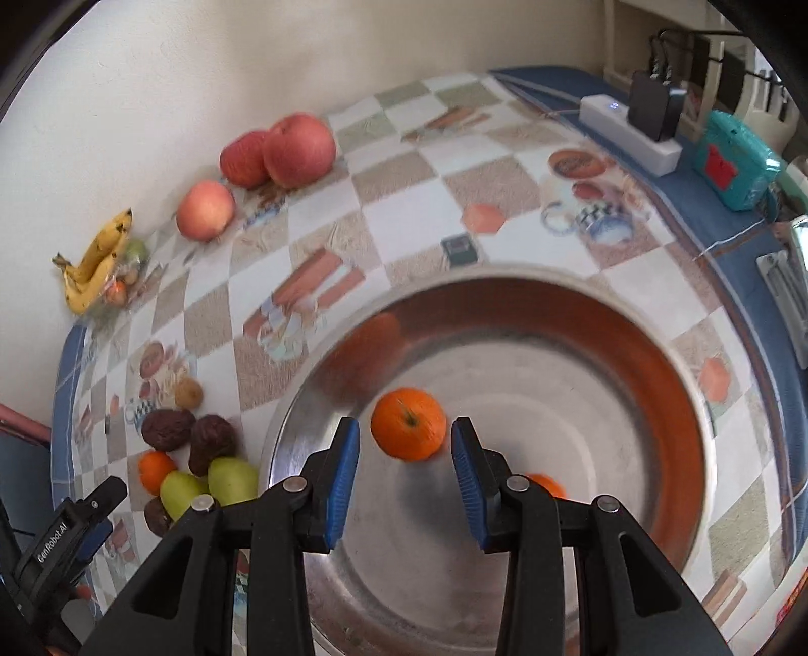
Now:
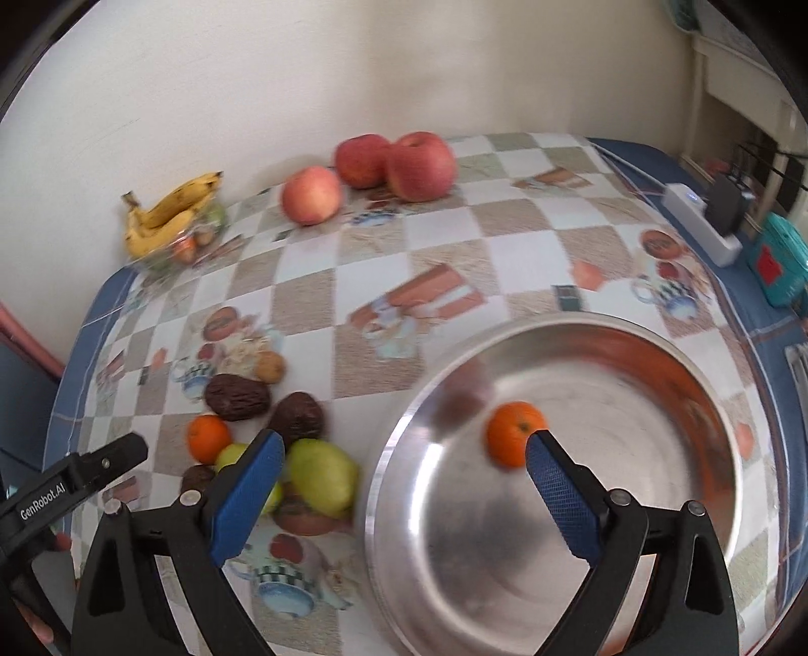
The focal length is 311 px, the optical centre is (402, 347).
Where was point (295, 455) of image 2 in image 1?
[209, 476]
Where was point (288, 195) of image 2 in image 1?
[180, 217]
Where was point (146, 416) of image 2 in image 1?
[116, 461]
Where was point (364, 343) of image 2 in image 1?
[259, 350]
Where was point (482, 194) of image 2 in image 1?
[366, 159]
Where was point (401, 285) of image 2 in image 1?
[284, 282]
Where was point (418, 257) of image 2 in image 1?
[299, 246]
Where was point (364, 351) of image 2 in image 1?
[260, 359]
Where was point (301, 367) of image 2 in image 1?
[213, 387]
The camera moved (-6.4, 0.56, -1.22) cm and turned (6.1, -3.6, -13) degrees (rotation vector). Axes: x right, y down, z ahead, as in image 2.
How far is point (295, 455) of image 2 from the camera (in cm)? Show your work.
In image 1: (209, 476)
Lens distortion: too large to triangulate
Depth by eye: about 16.5 cm
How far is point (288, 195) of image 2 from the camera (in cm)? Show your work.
In image 1: (180, 217)
Lens distortion: too large to triangulate
Depth by eye: about 29.3 cm
